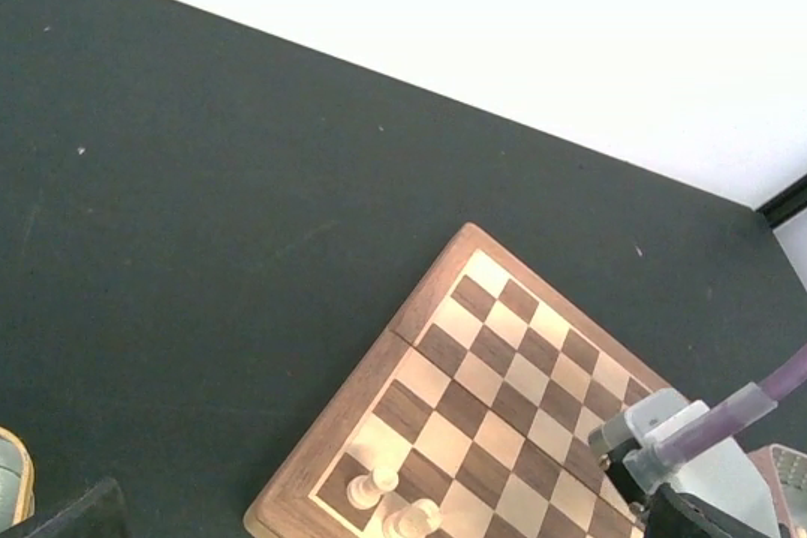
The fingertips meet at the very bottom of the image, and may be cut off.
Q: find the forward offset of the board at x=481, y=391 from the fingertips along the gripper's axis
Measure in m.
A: 0.248
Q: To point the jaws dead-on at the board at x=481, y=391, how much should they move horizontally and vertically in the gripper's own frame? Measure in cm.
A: right by 5.6, down by 13.1
